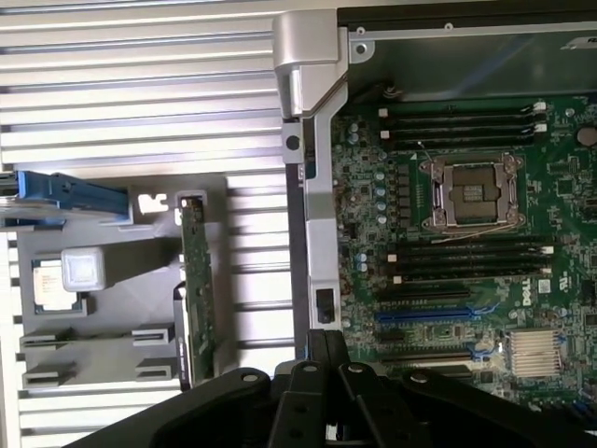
Estimate the camera's range to the surface at (361,33). In cm, please. Leave out the unit.
20.7
If you stretched a string from the surface at (517,125) straight to the surface at (535,396), how long would it be, in cm? Leave out the unit.
26.6
The surface at (535,396) — depth, in cm? Leave out the unit.
36.0
What depth does the camera see the surface at (517,125) at, in cm? Leave out the unit.
35.1
The surface at (242,324): less than 20 cm from camera? Reply YES or NO.
NO
In this picture, how far from the camera is the surface at (440,347), in cm? Leave out the unit.
36.0
